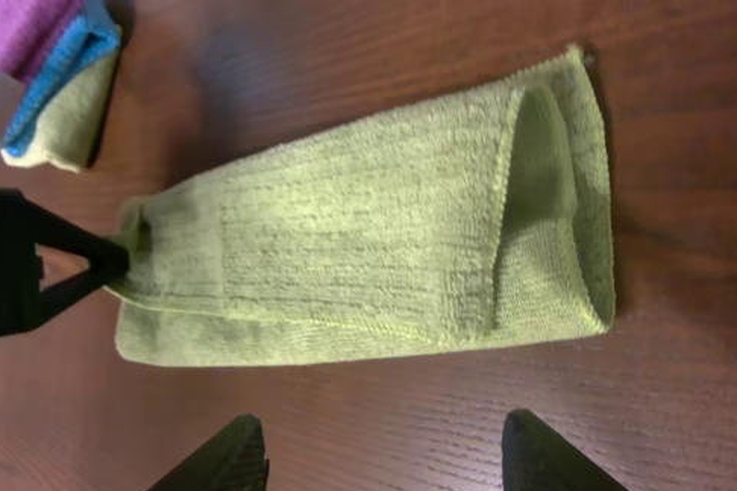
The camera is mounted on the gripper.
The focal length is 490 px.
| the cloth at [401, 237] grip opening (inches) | 3.6 |
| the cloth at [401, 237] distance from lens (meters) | 0.179 |
